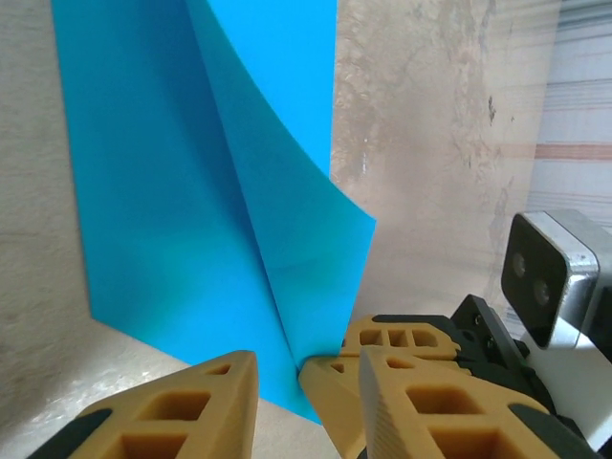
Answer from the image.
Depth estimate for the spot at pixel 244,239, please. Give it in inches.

5.0

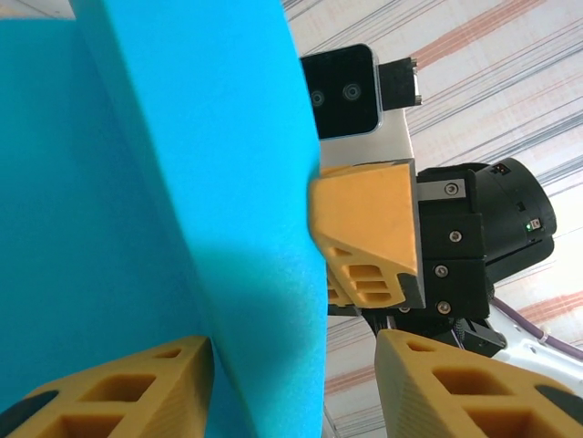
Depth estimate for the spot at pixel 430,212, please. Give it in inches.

6.5

